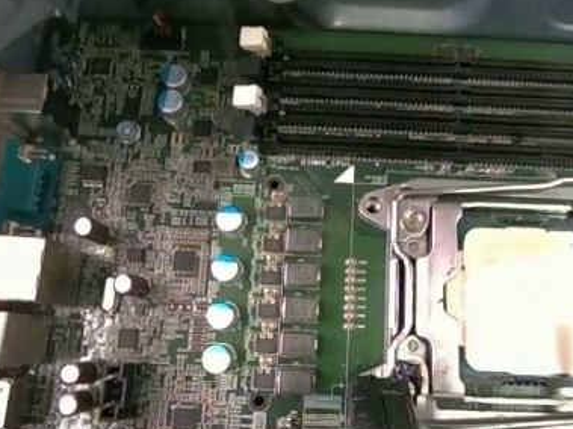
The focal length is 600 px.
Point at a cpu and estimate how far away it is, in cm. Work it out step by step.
Location: (529, 301)
Edge pixels: (526, 227), (526, 373)
Span in pixels = 373 - 227 = 146 px
Actual span ≈ 4.4 cm
Depth = focal length × actual span / span in pixels = 600 × 4.4 / 146 = 18.1 cm
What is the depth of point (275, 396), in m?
0.179
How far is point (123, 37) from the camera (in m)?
0.210
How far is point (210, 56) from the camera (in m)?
0.209
